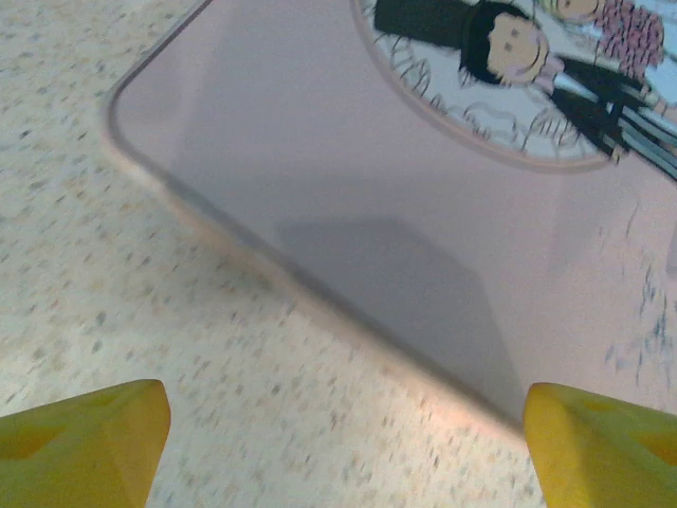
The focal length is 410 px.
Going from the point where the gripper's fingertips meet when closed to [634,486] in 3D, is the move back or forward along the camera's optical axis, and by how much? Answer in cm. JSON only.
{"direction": "back", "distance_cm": 3.3}

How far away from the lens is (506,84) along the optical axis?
124 millimetres

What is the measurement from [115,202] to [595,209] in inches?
7.34

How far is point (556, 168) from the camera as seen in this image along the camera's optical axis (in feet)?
0.394

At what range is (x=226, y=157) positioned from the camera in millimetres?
106

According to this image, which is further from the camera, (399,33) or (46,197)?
(46,197)

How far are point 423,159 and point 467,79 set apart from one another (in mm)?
30

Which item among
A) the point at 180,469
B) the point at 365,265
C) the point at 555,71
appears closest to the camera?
the point at 365,265

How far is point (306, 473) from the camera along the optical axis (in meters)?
0.171

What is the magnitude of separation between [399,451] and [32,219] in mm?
189

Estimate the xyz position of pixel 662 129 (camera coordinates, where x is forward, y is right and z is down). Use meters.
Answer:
(0.128, 0.102, -0.039)

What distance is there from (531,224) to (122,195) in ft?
0.551

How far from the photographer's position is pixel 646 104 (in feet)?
0.425

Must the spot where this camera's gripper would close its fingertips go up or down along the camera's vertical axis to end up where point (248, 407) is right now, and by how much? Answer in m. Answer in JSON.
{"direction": "down", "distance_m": 0.031}

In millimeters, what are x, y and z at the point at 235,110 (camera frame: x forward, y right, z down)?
(110, -28, -38)

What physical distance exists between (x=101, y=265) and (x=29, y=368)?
0.049 m

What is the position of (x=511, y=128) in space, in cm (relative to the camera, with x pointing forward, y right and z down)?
(12.1, 5.1, -3.7)

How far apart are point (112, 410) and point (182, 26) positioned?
0.324 feet

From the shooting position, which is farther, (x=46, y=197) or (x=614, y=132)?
(x=46, y=197)

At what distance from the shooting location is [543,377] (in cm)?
10.6

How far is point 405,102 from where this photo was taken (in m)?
0.118

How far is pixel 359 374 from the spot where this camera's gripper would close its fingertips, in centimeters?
9.2

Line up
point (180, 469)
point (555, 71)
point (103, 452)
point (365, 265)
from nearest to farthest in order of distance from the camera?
point (103, 452)
point (365, 265)
point (555, 71)
point (180, 469)

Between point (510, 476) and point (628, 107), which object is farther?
point (510, 476)

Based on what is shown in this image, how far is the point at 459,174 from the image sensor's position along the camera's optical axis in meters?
0.115

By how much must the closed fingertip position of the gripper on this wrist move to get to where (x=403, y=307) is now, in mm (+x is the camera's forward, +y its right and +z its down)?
(12, 15, -21)

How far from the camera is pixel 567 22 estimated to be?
0.132 m
